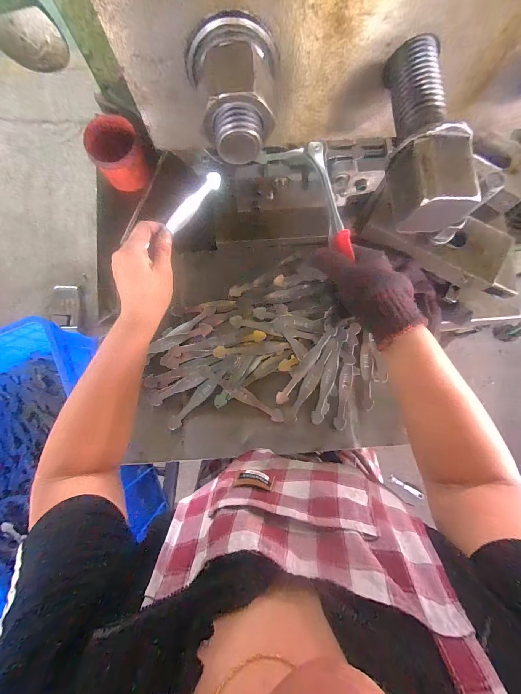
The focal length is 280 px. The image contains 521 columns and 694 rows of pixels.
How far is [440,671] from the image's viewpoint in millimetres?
162

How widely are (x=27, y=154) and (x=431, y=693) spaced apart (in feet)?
6.72

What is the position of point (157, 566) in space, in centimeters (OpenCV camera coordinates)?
(-8.5, 18.2, 23.3)

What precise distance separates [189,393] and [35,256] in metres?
1.55

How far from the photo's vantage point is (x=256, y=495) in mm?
271

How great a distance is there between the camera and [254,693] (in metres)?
0.17

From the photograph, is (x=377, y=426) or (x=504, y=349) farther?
(x=504, y=349)

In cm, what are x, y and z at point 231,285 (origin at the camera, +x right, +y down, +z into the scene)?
(-4.7, -10.0, 45.8)

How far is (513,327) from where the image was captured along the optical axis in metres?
1.26

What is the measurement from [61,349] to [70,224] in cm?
116.0

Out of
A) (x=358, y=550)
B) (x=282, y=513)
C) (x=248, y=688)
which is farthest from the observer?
(x=282, y=513)

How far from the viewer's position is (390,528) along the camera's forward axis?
0.24m

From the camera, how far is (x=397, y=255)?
439mm

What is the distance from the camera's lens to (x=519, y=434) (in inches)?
54.65

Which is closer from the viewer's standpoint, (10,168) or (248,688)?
(248,688)

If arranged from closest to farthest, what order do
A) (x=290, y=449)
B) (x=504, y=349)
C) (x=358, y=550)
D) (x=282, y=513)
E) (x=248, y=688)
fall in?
(x=248, y=688) < (x=358, y=550) < (x=282, y=513) < (x=290, y=449) < (x=504, y=349)

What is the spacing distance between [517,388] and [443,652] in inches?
64.74

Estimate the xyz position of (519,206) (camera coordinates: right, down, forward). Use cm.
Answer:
(78.7, -42.7, 86.0)

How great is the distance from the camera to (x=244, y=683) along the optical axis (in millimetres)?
177

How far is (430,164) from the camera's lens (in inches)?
5.01

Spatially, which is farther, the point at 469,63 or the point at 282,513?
the point at 282,513

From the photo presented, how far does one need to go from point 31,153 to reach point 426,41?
1.88 m

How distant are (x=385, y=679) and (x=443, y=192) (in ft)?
0.88
